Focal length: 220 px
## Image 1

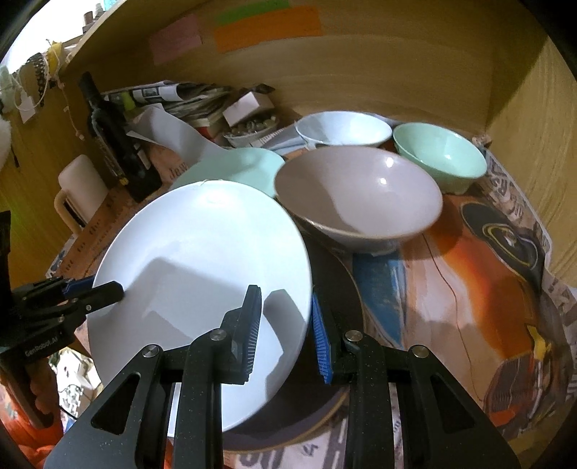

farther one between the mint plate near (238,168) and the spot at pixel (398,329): mint plate near (238,168)
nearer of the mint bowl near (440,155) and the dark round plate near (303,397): dark round plate
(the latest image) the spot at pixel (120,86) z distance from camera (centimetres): 34
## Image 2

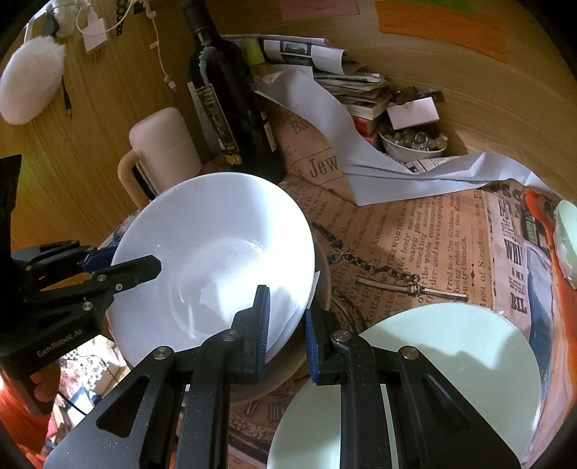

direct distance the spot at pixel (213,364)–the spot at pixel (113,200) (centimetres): 32
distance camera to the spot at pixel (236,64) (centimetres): 19
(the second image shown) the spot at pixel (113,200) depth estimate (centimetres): 27
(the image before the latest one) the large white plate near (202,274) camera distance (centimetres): 16
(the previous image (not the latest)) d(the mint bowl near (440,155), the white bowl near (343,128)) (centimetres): 17
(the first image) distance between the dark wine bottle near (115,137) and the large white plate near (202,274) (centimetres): 31
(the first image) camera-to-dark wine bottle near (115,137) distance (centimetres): 27
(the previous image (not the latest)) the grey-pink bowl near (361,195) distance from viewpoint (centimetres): 24
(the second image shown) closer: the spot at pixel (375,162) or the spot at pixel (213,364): spot at pixel (213,364)
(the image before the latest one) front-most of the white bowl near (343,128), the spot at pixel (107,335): spot at pixel (107,335)
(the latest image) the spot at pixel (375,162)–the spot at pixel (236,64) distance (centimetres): 21
